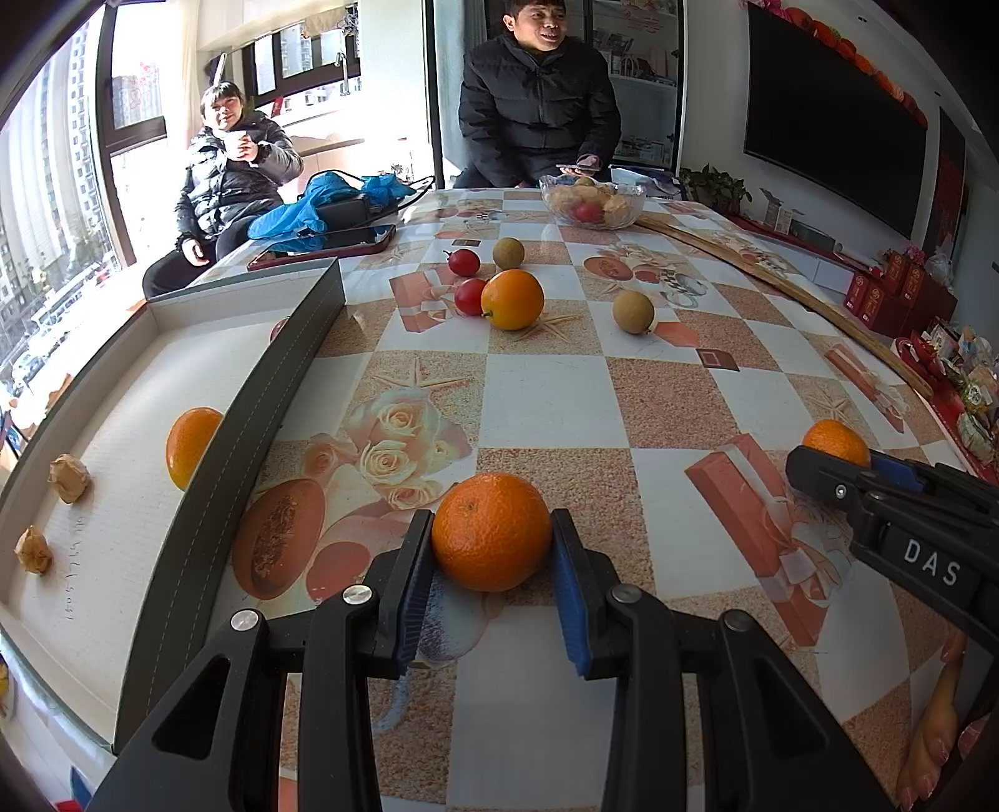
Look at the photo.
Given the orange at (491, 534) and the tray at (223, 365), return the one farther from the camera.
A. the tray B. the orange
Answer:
A.
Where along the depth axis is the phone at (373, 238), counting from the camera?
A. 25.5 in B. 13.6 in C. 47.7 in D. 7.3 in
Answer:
B.
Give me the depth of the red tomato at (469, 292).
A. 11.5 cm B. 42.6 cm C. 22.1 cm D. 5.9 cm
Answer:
C.
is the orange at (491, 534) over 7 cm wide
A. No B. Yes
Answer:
A.
